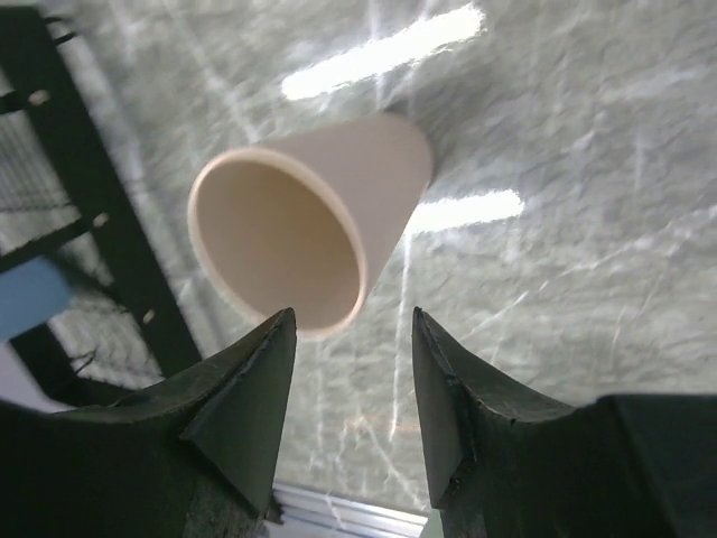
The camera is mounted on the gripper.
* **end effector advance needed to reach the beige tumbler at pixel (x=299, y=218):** 10 cm
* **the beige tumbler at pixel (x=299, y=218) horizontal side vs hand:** Left
